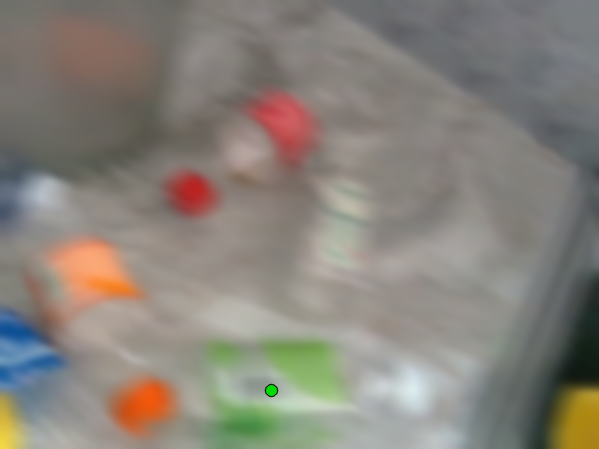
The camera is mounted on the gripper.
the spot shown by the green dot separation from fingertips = 214 mm
